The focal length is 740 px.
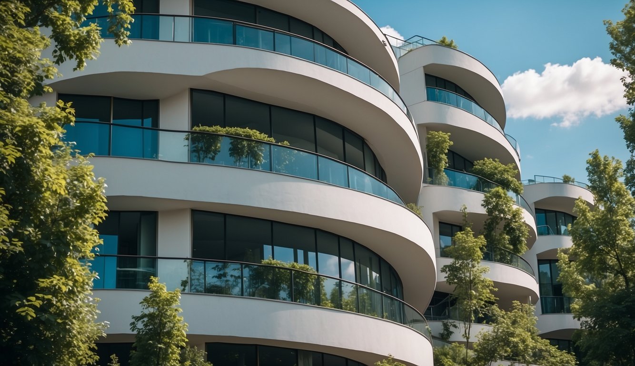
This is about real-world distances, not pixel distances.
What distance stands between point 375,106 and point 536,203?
29719 millimetres

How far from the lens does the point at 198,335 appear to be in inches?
750

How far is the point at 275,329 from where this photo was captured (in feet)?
64.6

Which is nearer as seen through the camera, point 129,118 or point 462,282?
point 129,118

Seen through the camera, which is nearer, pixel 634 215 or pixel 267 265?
pixel 267 265

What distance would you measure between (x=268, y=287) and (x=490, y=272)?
1941 cm

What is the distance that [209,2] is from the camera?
83.2ft

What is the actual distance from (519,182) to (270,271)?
2528cm

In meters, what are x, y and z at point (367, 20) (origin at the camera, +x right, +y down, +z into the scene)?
(1.96, -6.34, 29.03)

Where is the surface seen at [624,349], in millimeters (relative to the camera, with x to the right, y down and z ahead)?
(11867, 6417, 28797)

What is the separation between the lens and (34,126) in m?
12.0

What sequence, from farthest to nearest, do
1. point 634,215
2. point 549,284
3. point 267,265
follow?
point 549,284 > point 634,215 > point 267,265

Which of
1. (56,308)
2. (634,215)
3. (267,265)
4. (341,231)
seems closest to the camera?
(56,308)

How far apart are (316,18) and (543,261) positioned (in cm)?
2948

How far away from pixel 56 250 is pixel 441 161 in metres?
26.7

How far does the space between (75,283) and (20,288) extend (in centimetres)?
88

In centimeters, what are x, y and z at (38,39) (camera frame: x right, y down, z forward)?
(-497, -256, 1327)

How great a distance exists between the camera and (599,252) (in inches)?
1198

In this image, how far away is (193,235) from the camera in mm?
20875

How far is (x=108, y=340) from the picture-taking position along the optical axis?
62.0 feet

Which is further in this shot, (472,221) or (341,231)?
(472,221)

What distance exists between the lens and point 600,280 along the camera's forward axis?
3862 centimetres

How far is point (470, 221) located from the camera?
1511 inches
